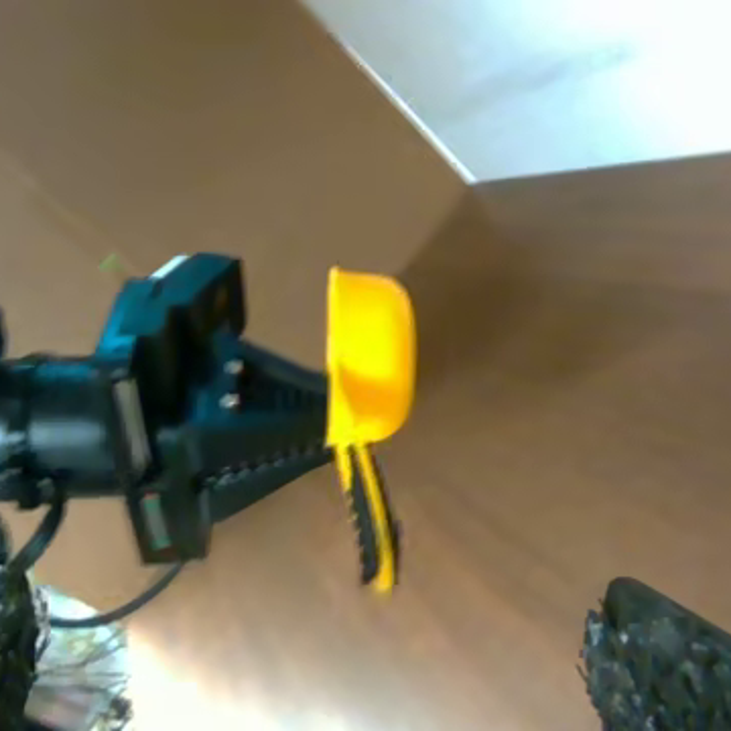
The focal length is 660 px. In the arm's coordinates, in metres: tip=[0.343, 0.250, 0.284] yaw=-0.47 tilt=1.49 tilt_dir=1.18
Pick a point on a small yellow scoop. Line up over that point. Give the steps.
Small yellow scoop: pixel (370, 305)
Going straight down, the gripper lands: below the picture
Error right in the picture ≈ -0.002 m
Error up in the picture ≈ 0.136 m
Picture right, in the arm's axes = (cos(yaw), sin(yaw)) = (cos(-0.47), sin(-0.47)) = (0.892, -0.453)
Picture up, in the arm's axes = (-sin(yaw), cos(yaw)) = (0.453, 0.892)
Move = error right × picture right + error up × picture up = -0.002 × (0.892, -0.453) + 0.136 × (0.453, 0.892) = (0.060, 0.122) m
New position = tip + move = (0.343, 0.250) + (0.060, 0.122) = (0.403, 0.372) m
Distance to move = √(0.060² + 0.122²) = 0.136 m
Lined up already (within 0.02 m)? 0.136 ≥ 0.02, so no
